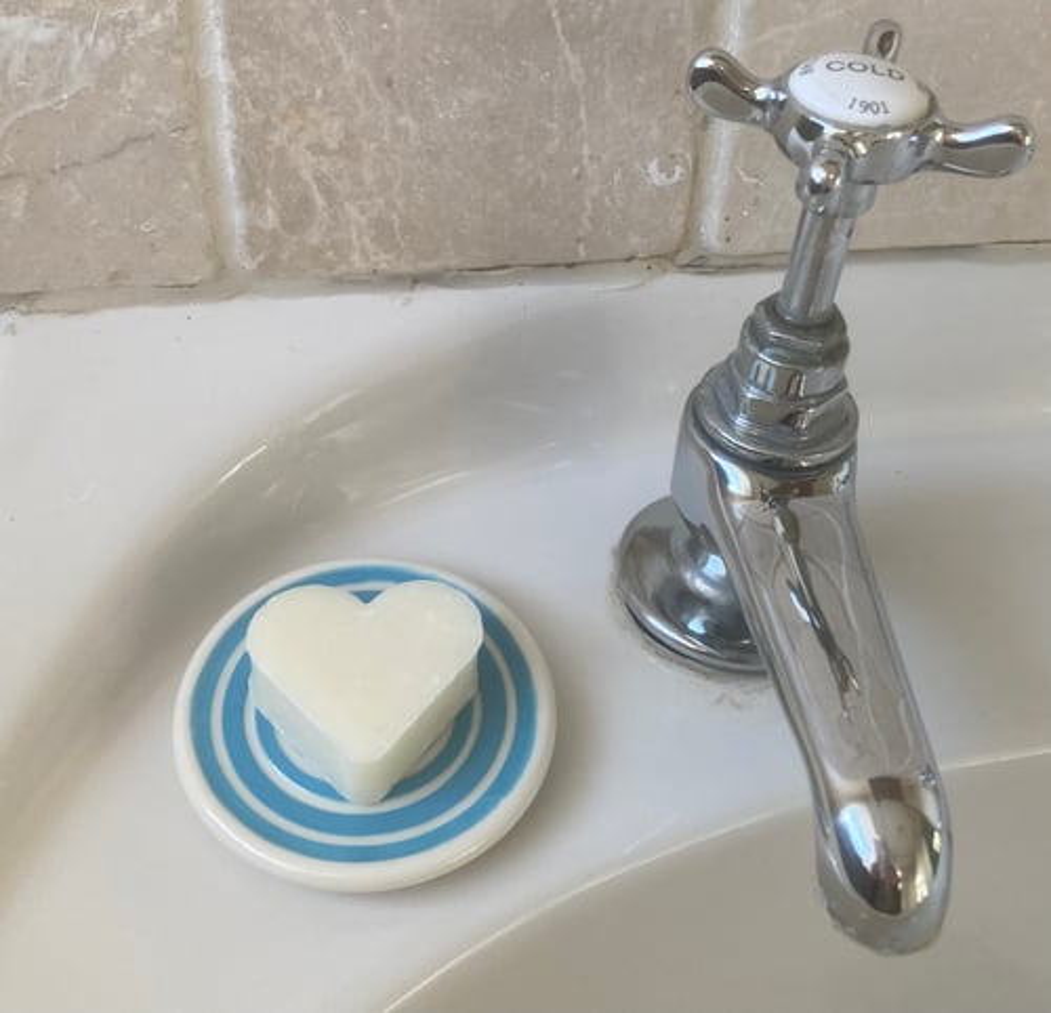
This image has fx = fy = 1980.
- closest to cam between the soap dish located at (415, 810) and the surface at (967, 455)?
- the soap dish located at (415, 810)
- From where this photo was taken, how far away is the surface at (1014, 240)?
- 0.587 m
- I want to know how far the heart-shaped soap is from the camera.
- 0.480 m
